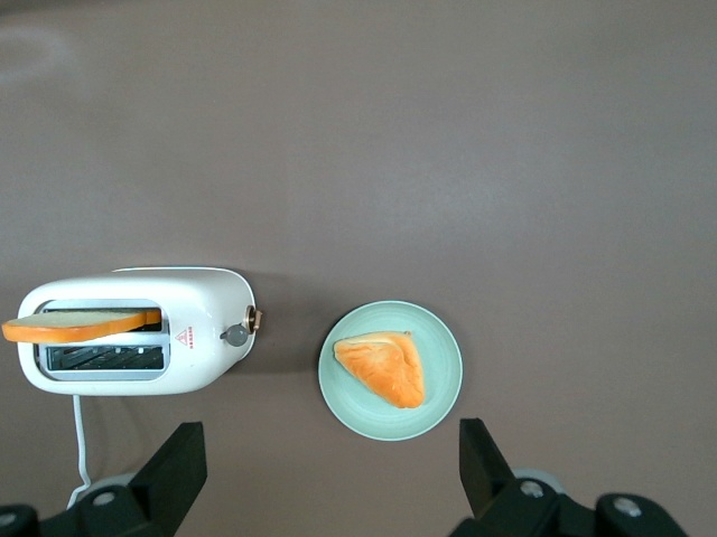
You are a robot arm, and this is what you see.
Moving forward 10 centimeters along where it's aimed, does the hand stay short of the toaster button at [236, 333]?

yes

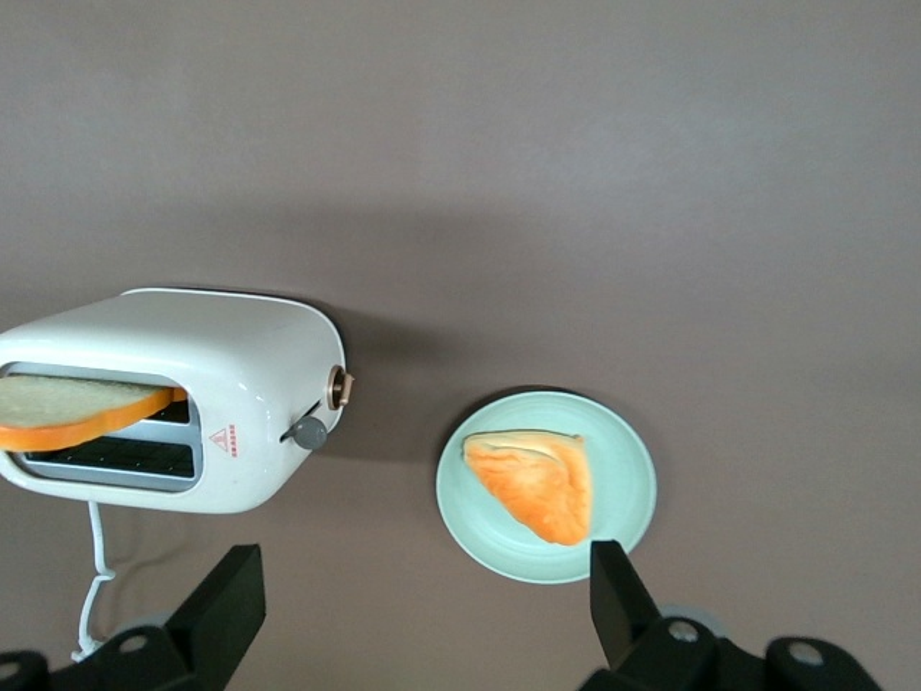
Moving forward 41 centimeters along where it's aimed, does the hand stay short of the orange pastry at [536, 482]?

no

